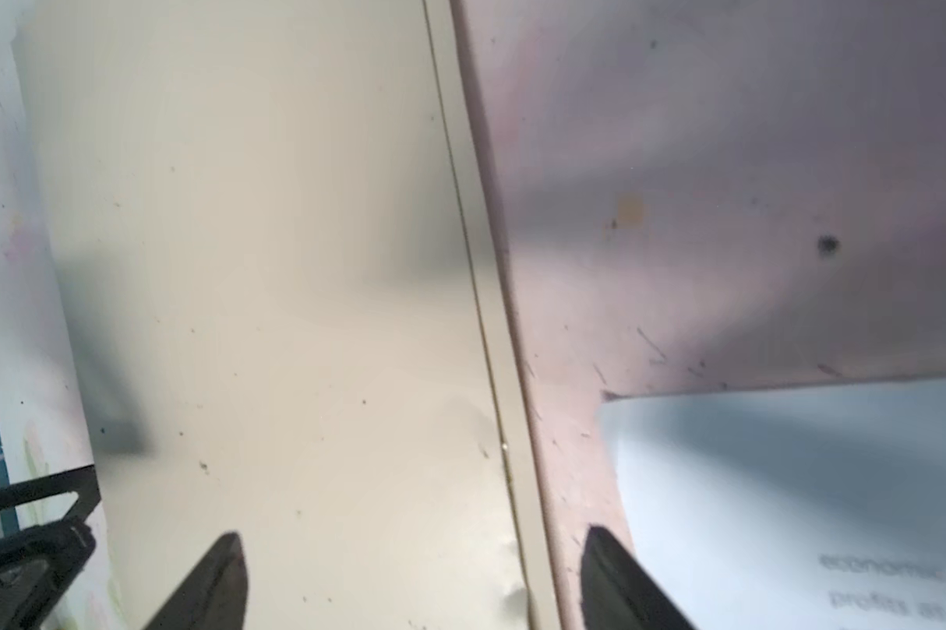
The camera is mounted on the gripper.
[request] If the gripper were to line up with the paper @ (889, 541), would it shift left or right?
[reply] Right
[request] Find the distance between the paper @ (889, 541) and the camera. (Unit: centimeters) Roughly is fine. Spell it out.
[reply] Nine centimetres
